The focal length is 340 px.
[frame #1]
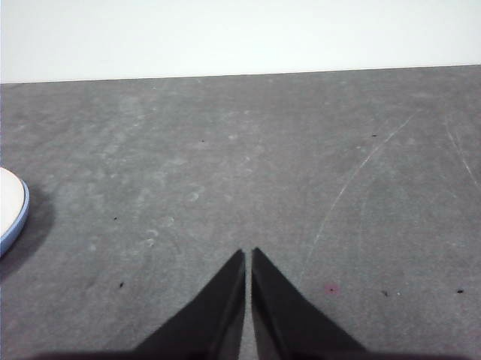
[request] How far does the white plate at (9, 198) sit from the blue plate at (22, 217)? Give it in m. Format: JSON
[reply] {"answer_m": 0.049}
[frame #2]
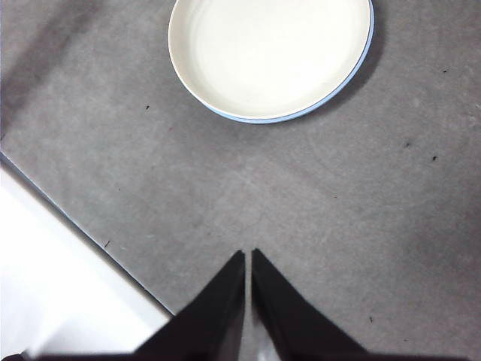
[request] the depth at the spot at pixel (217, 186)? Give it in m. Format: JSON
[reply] {"answer_m": 0.346}
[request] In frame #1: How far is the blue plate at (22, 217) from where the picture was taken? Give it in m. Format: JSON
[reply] {"answer_m": 0.295}
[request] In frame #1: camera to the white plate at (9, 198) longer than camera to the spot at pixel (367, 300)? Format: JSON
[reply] {"answer": true}
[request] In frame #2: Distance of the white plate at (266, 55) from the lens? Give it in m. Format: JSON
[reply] {"answer_m": 0.361}
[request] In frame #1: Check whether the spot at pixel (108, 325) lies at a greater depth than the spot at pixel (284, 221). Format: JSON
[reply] {"answer": false}
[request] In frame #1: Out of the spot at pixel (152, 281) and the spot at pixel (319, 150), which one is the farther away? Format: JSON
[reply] {"answer": "spot at pixel (319, 150)"}
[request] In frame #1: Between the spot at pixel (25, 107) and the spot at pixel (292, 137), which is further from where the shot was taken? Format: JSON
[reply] {"answer": "spot at pixel (25, 107)"}
